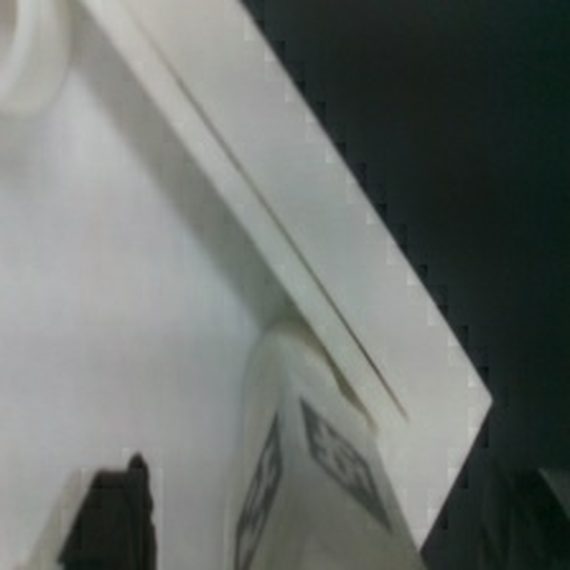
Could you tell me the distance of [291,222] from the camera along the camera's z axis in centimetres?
11.6

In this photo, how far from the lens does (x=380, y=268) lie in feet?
0.393

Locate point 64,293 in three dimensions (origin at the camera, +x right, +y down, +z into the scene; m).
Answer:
(-0.077, 0.003, 0.139)

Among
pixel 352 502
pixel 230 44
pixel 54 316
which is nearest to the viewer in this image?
pixel 352 502

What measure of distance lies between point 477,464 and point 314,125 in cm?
10.4

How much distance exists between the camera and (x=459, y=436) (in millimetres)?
127

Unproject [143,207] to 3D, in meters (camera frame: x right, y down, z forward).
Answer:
(-0.050, -0.014, 0.139)

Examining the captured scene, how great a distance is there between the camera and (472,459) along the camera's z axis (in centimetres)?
15.9

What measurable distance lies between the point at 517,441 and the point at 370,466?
9.6cm

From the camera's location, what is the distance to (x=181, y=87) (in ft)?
0.363

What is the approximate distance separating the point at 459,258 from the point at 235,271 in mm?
83

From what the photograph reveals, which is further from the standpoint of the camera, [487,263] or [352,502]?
[487,263]

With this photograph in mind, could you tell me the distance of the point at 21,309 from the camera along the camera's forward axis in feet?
0.456

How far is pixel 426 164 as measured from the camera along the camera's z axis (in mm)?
146

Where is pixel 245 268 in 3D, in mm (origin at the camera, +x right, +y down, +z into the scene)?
(-16, -2, 143)

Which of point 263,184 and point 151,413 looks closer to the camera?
point 263,184

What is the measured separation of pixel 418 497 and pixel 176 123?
0.318 feet

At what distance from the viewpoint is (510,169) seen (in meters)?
0.148

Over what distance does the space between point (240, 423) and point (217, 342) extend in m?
0.019

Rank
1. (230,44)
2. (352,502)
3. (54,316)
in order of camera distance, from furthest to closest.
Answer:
(54,316) → (230,44) → (352,502)

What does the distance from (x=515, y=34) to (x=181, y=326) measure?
0.132m

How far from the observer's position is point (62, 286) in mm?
139

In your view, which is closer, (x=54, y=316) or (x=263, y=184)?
(x=263, y=184)
